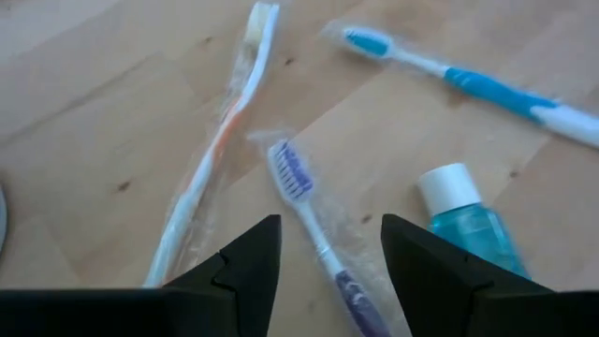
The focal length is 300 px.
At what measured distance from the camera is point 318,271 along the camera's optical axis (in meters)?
0.133

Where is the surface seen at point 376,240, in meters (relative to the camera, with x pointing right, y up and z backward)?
(0.034, -0.032, -0.139)

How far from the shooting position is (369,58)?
0.177 metres

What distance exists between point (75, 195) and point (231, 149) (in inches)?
2.93

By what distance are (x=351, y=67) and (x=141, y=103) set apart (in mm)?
116

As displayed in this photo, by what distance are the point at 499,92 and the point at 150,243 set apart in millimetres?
195

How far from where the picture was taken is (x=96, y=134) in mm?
151

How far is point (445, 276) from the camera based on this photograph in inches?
2.61

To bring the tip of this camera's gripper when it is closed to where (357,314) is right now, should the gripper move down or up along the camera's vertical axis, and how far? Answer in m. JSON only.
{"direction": "down", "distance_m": 0.041}

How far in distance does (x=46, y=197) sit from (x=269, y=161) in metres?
0.104

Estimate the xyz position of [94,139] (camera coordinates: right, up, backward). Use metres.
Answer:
(-0.103, 0.016, -0.150)

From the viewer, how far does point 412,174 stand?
0.500ft

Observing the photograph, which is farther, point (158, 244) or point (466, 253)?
point (158, 244)

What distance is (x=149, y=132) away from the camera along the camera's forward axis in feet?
0.502

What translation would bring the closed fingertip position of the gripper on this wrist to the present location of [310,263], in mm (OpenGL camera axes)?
(-6, -22, -24)

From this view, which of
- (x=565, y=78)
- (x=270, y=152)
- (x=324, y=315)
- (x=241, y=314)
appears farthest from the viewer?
(x=565, y=78)

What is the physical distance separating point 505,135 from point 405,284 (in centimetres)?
12.3

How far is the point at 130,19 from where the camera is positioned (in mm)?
179

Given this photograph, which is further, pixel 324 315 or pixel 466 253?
pixel 324 315

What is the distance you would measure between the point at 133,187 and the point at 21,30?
4.83 inches

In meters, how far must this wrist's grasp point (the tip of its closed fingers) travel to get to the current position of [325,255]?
0.032

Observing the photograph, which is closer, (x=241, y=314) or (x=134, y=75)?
(x=241, y=314)

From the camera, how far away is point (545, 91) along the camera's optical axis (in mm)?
176

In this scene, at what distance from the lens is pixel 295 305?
0.127 meters

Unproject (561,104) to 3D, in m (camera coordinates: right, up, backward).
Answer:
(0.141, 0.037, -0.164)

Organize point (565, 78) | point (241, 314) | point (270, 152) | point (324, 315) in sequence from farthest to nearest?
point (565, 78), point (270, 152), point (324, 315), point (241, 314)

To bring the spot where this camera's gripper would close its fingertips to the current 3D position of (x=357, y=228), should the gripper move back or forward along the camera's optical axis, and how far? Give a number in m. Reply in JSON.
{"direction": "forward", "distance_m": 0.031}
